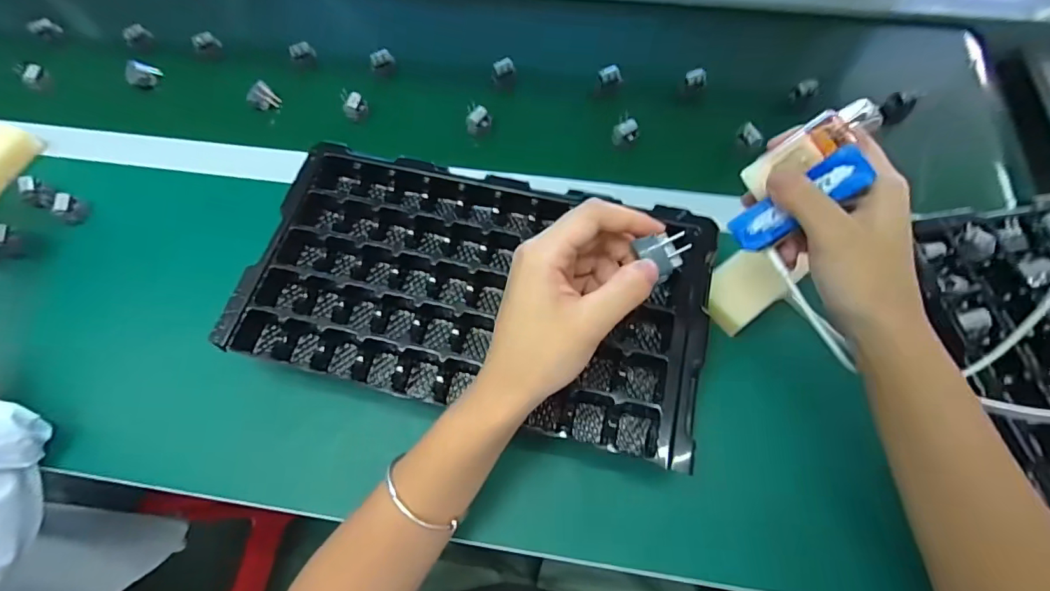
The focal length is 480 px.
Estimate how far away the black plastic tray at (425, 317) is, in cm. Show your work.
Edges: (271, 238), (705, 356)
Actual size ~ 37.2 cm
Apparent size = sqrt((705 - 271)**2 + (356 - 238)**2) = 450 px
Depth = focal length * actual size / apparent size = 480 * 37.2 / 450 = 39.7 cm
